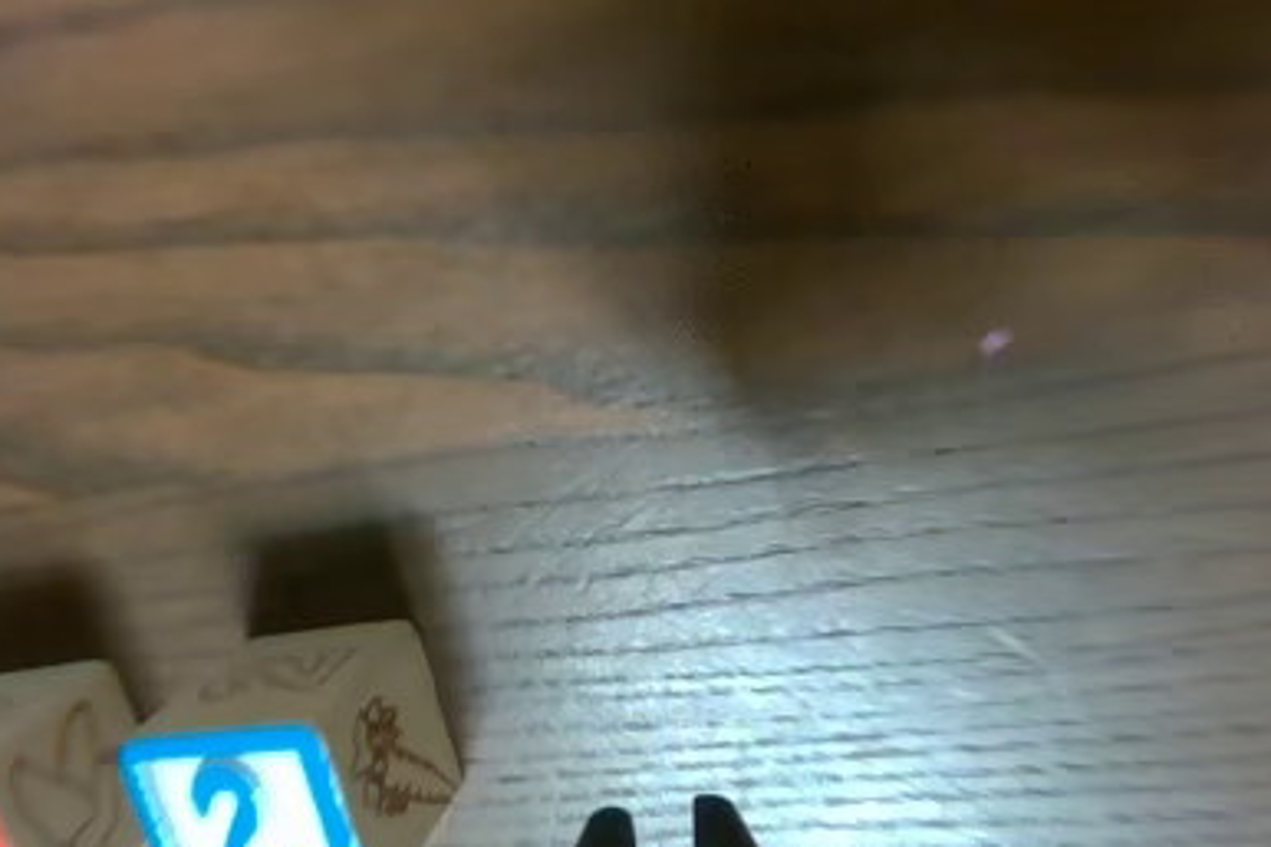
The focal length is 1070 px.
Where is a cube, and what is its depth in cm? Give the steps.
Location: (291, 766)
Opposite edges: (150, 835), (449, 743)
Apparent size = sqrt((449 - 150)^2 + (835 - 743)^2) = 313 px
Real size: about 4.0 cm
Depth = focal length * real size / apparent size = 1070 * 4.0 / 313 = 13.7 cm
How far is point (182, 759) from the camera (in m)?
0.13
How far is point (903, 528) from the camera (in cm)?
13.4
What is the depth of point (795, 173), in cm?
12.4
